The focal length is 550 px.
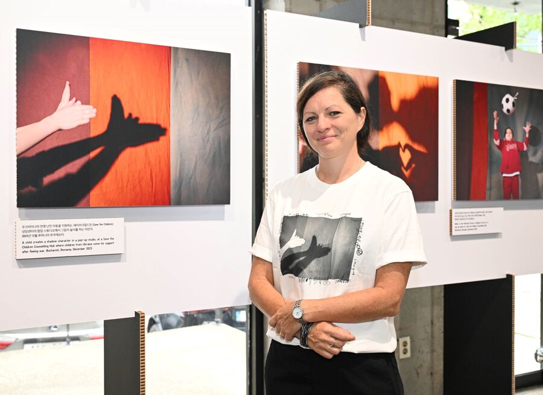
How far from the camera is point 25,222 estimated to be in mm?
2033

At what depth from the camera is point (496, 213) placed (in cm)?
316

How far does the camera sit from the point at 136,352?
216 centimetres

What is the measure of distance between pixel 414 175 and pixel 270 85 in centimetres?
94

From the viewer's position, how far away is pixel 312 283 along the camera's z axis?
1.66 metres

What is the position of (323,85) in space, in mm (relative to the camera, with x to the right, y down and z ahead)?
(163, -349, 1713)

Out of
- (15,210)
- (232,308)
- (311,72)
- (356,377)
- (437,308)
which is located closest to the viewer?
(356,377)

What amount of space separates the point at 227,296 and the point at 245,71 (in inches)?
39.8

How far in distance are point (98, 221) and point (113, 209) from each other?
79mm

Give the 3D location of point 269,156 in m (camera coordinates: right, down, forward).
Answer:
(-0.01, -0.19, 2.52)

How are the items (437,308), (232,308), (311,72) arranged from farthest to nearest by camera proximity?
(437,308) → (232,308) → (311,72)

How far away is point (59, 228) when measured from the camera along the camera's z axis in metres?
2.09

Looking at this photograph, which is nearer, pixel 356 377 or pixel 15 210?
pixel 356 377

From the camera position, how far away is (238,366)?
10.5ft

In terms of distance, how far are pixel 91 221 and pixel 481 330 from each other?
2436 millimetres

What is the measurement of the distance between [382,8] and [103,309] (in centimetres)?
246

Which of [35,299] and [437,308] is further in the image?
[437,308]

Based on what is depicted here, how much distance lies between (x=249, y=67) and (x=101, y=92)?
672mm

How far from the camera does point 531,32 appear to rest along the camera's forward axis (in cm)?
417

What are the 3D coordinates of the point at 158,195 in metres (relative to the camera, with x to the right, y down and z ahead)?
(-0.47, -0.01, 2.27)

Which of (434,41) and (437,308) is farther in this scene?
(437,308)

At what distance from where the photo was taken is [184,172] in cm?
233

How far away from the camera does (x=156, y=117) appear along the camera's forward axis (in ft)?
7.45
